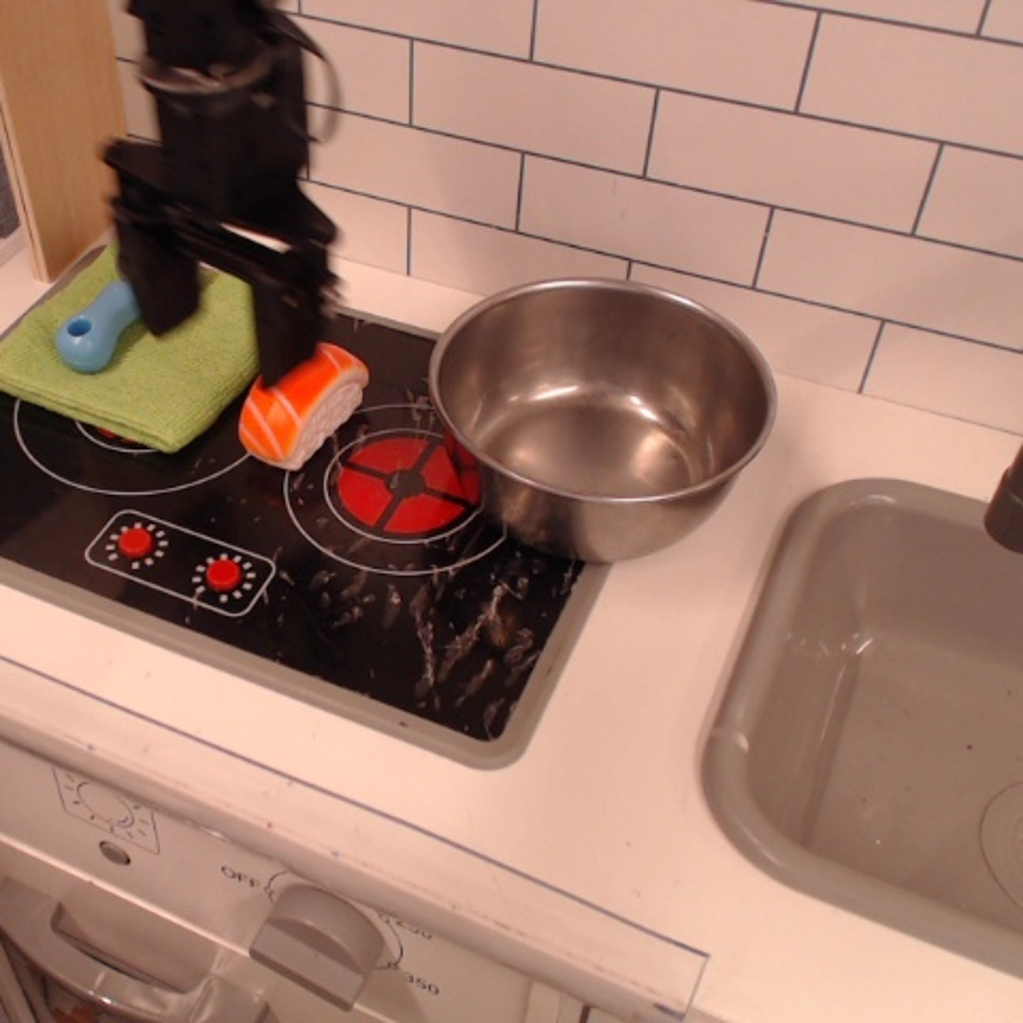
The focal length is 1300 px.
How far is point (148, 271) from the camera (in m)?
0.46
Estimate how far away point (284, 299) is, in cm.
41.9
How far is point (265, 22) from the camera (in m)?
0.39
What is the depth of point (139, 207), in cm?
44.8
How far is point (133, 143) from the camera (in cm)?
44.8
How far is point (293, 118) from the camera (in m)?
0.42
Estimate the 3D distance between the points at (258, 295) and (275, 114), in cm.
5.8
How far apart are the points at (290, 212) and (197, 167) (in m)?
0.03
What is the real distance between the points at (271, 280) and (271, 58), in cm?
6.8
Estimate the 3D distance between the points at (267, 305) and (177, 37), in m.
0.09
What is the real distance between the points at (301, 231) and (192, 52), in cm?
6.2
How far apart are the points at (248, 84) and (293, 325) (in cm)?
7.8
